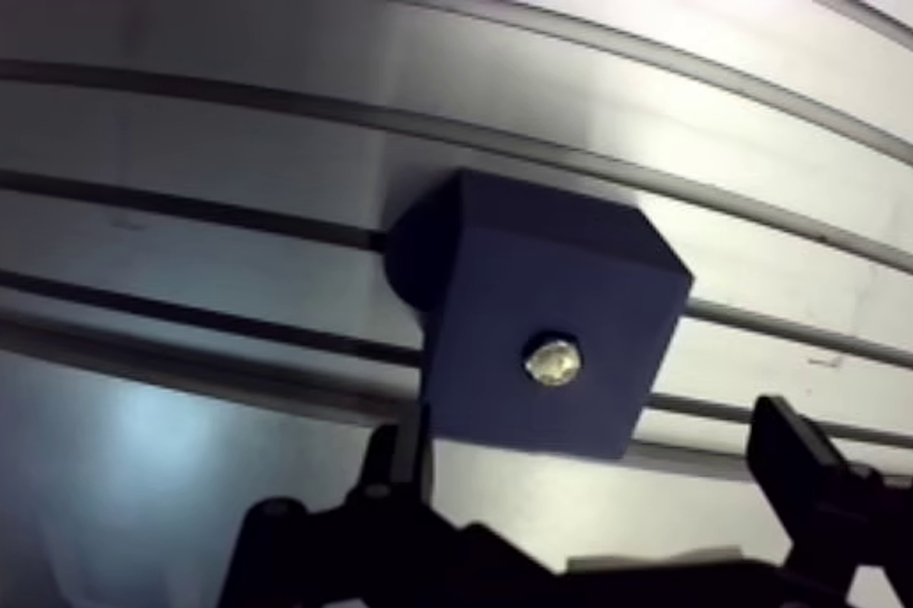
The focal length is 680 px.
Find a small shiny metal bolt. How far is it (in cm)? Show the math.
Pixel: (552, 360)
Endpoints: (525, 362), (580, 362)
Size in pixels = 580 - 525 = 55 px
Real size ~ 1.8 cm
Distance from the camera = focal length * real size / size in pixels = 680 * 1.8 / 55 = 22.3 cm
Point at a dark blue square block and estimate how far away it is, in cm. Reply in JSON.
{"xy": [507, 284], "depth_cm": 20.4}
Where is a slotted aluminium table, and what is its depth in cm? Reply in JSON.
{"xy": [171, 109], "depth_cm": 23.7}
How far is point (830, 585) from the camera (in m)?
0.09
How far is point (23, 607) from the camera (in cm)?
36.3
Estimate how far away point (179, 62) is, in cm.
22.8
